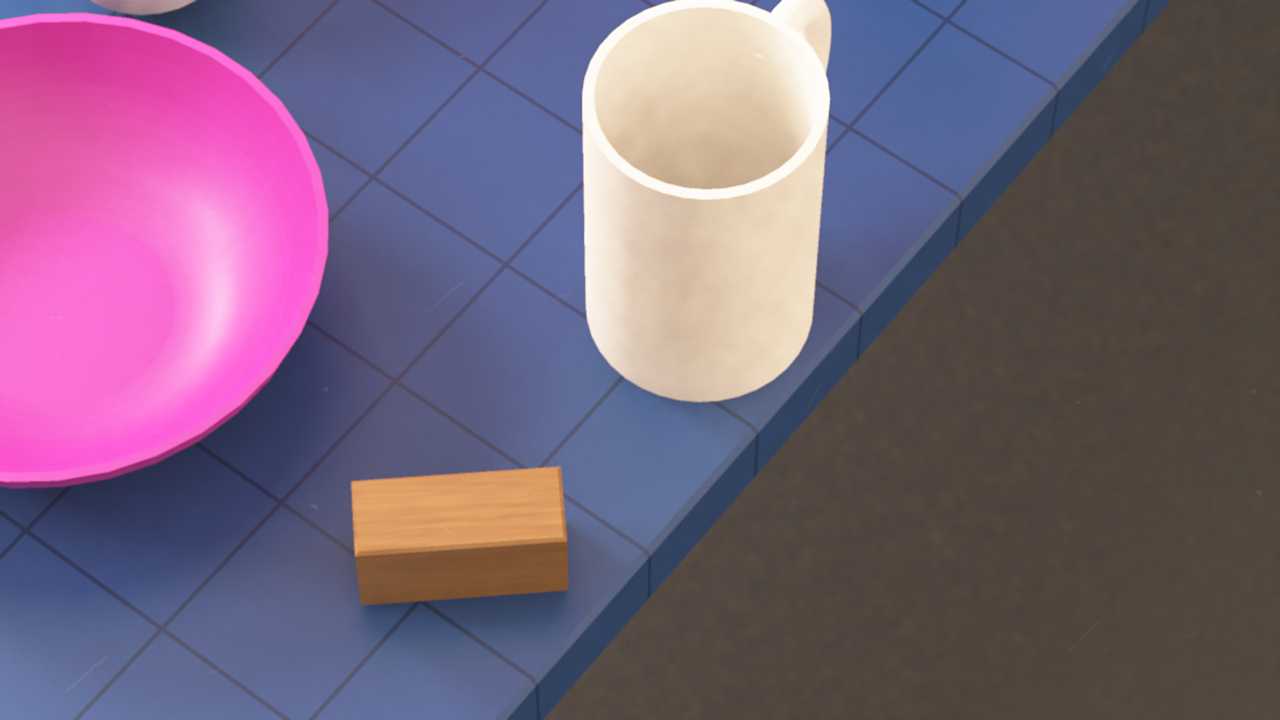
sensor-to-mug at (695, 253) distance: 107.9 centimeters
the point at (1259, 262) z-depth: 191.5 centimeters
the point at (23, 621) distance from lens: 110.8 centimeters
